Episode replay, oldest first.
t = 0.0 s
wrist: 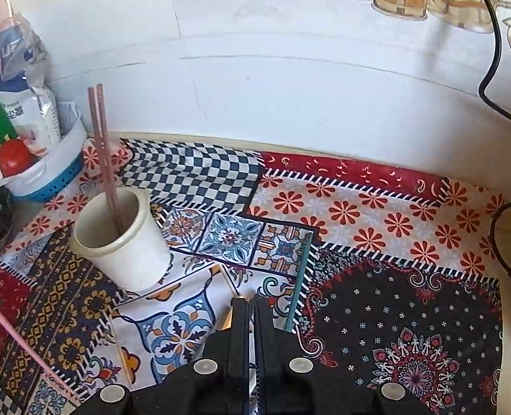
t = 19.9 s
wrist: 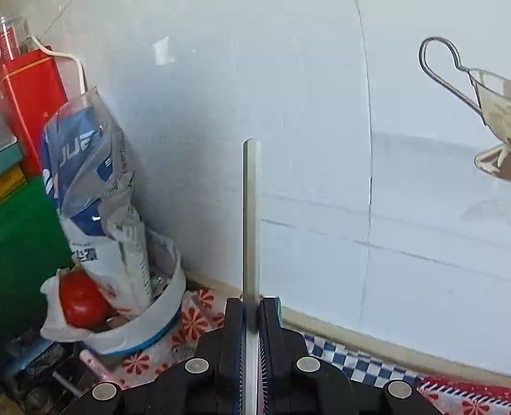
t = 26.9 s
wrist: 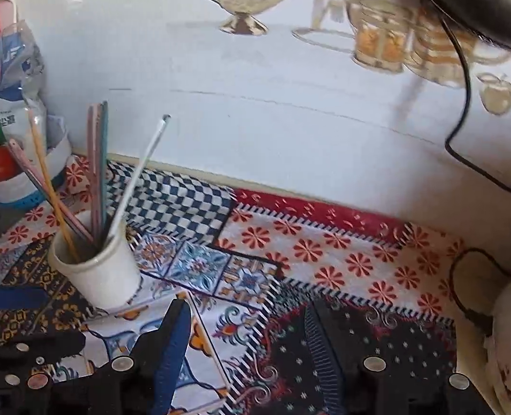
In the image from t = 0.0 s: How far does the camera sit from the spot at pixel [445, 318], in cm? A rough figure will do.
It's 25 cm away.

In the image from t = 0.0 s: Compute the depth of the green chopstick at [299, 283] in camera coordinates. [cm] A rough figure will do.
I'd say 30 cm.

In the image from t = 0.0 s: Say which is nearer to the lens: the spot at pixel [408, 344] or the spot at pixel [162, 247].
The closer one is the spot at pixel [408, 344].

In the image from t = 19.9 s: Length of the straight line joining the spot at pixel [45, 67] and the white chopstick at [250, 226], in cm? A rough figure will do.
Roughly 43 cm in a straight line.

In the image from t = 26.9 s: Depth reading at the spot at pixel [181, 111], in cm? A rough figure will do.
38 cm.

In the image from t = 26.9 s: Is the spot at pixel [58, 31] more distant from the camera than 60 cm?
No

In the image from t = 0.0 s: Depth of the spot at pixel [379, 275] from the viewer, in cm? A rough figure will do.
About 30 cm from the camera.

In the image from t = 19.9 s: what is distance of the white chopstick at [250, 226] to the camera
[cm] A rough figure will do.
The camera is 13 cm from the white chopstick at [250, 226].

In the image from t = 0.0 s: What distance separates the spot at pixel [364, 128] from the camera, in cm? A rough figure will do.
It's 32 cm away.

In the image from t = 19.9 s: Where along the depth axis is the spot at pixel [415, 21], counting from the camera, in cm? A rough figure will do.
About 12 cm from the camera.

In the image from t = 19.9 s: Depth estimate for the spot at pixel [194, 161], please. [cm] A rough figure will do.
The camera is 29 cm from the spot at pixel [194, 161].

